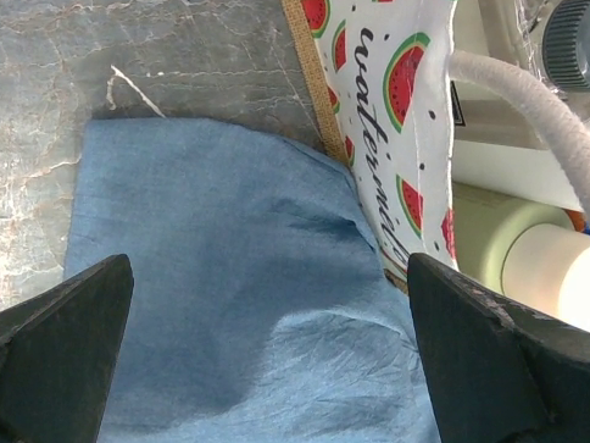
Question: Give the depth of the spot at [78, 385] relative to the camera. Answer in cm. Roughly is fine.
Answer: Close to 11cm.

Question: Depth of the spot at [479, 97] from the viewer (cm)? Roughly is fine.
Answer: 21cm or so.

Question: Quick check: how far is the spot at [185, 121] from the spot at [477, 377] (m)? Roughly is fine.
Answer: Estimated: 0.22m.

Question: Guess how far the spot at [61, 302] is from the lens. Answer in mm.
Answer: Depth: 100mm.

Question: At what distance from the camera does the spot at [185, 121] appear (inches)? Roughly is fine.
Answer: About 11in.

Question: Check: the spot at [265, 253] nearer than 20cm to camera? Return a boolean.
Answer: false

